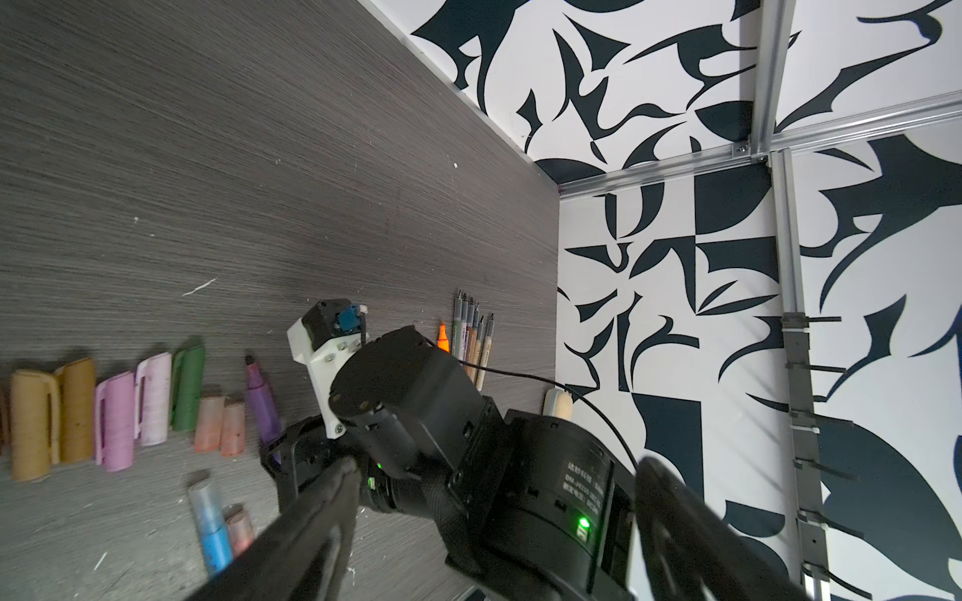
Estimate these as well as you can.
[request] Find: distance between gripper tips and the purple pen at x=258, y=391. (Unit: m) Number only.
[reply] 0.283
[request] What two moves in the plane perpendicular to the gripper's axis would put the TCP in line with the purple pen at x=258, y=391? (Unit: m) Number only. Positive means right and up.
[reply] [-0.200, -0.117]
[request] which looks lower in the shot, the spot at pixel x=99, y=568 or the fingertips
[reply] the spot at pixel x=99, y=568
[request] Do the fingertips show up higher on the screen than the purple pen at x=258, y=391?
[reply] no
